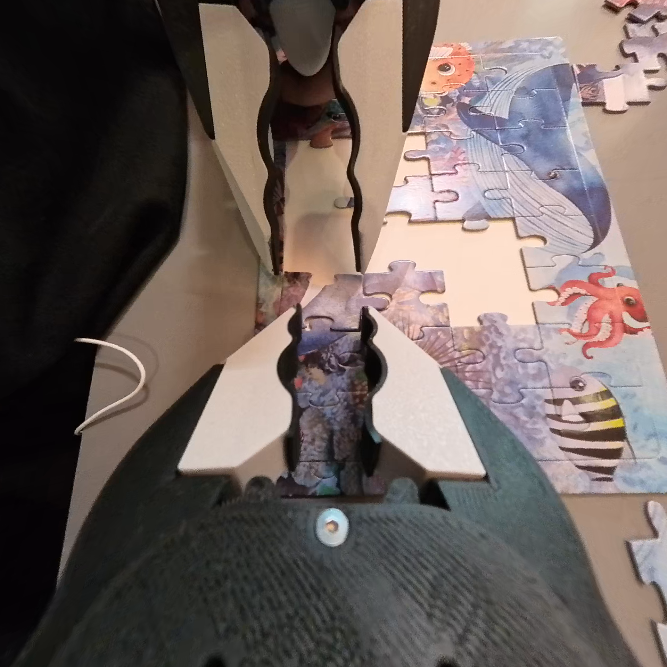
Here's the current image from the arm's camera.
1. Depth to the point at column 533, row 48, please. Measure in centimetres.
Depth: 20.5 centimetres.
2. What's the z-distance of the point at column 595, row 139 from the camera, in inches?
Looks like 7.3 inches.
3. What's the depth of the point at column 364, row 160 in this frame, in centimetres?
The camera is 12.3 centimetres from the point at column 364, row 160.
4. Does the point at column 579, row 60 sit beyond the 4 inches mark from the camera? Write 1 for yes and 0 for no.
1
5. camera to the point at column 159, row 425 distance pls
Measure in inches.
I'd say 2.9 inches.
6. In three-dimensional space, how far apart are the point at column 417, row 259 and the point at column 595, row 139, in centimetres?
roughly 15.0 centimetres
